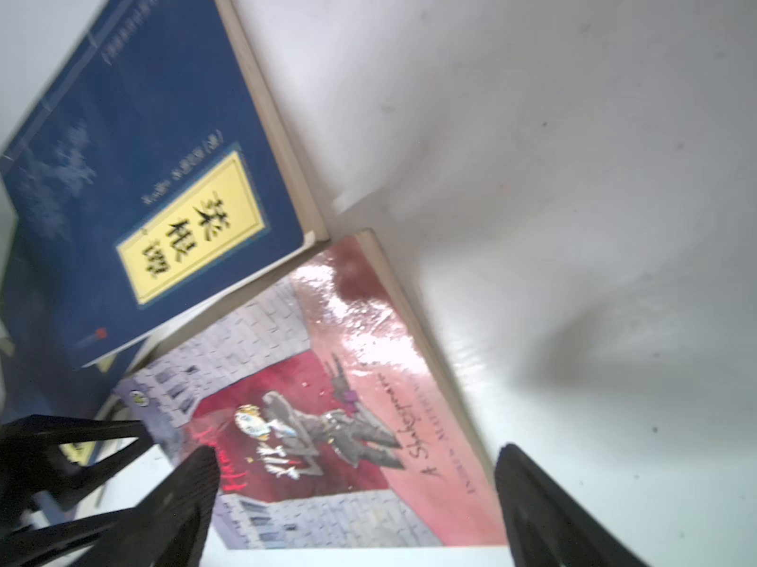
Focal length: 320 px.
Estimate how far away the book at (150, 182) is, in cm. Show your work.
Real span: about 13.1 cm
Opposite edges: (87, 30), (203, 309)
Span in pixels = sqrt((203 - 87)^2 + (309 - 30)^2) = 302 px
Distance from the camera = focal length * real span / span in pixels = 320 * 13.1 / 302 = 13.9 cm
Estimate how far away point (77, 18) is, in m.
0.166
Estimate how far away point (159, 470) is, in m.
0.244
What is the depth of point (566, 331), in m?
0.104
